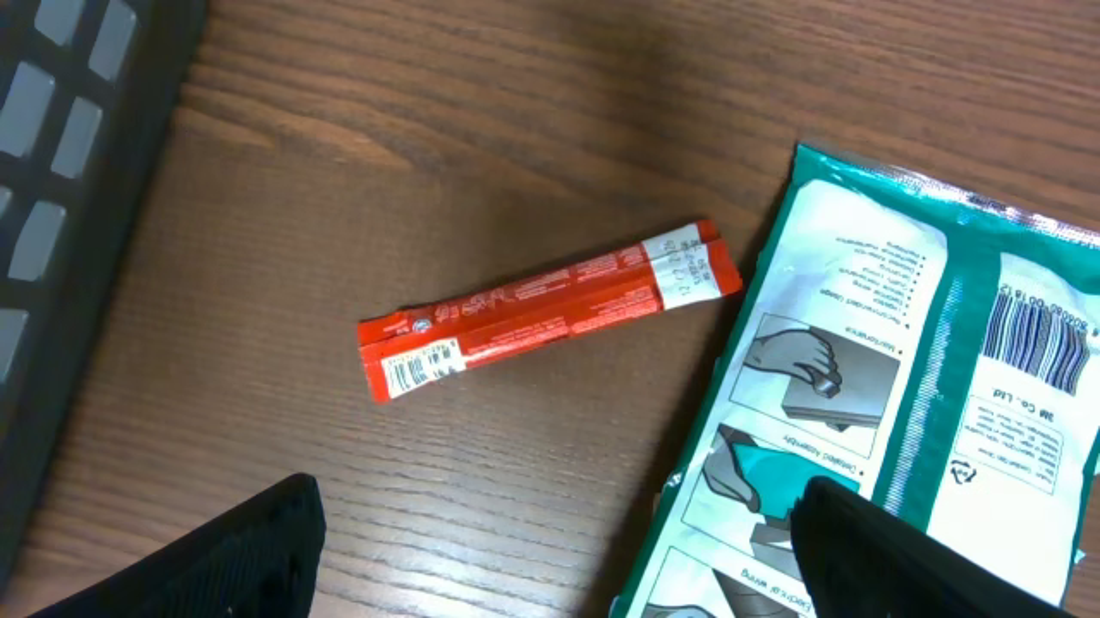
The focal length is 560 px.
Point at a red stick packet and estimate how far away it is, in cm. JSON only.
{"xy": [444, 337], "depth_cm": 22.5}
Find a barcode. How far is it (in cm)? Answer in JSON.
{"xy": [1037, 337], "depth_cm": 20.3}
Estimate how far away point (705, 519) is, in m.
0.197
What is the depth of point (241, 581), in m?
0.075
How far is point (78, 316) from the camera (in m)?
0.212
